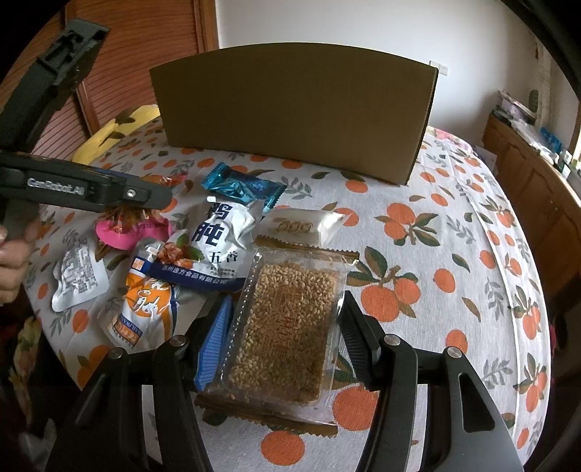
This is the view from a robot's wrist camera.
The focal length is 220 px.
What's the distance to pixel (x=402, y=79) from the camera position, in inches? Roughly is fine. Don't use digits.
Five inches
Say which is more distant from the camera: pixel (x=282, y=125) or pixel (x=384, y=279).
Pixel (x=282, y=125)
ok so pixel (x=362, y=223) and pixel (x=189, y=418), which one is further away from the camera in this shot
Pixel (x=362, y=223)
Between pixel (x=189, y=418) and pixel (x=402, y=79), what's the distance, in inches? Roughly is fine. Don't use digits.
Nine inches
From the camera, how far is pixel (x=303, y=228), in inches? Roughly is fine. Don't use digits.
Five inches
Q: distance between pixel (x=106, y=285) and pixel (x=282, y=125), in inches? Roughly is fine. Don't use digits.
Eight inches
